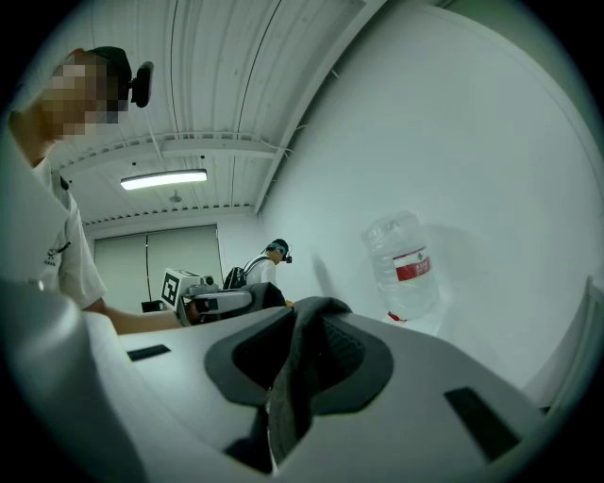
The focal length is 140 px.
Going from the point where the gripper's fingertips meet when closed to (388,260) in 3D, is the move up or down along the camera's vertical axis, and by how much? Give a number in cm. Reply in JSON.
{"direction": "down", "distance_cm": 4.7}

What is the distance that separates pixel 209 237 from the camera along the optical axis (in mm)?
2941

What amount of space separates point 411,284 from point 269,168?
2291 mm

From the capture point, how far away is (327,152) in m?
1.18

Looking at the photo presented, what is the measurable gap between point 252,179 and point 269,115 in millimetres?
1345

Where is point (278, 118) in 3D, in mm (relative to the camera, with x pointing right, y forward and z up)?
(-304, 1425, 1449)

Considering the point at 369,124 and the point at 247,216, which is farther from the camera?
the point at 247,216

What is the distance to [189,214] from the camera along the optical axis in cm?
272.8

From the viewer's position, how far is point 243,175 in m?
2.33

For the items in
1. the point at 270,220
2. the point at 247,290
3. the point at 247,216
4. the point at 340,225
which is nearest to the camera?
the point at 247,290

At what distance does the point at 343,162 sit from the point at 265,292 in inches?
44.38

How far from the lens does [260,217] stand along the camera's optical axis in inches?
136.05

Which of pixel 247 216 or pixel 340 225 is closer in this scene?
pixel 340 225

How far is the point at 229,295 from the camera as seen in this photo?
20.4 centimetres

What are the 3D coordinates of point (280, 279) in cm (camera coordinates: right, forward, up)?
(-43.6, 260.8, -82.4)

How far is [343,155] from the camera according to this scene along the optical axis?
1.03 metres

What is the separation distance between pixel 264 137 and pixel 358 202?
1.58 meters

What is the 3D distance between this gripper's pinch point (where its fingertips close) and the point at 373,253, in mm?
592

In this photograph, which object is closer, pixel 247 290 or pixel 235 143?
pixel 247 290

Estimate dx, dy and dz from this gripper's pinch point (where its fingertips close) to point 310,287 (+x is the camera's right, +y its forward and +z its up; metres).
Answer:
(0.085, 1.576, -0.573)

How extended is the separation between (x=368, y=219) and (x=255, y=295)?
0.90m

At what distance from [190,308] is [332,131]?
1463mm

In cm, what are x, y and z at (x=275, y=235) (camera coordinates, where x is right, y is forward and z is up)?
(-53.8, 263.0, 2.2)

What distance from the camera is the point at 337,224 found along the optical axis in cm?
119.5

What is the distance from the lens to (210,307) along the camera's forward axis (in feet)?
0.65

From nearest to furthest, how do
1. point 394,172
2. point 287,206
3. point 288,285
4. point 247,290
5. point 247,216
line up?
point 247,290
point 394,172
point 287,206
point 288,285
point 247,216

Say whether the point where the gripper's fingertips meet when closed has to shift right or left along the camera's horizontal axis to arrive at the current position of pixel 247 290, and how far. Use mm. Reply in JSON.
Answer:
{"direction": "left", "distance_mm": 92}
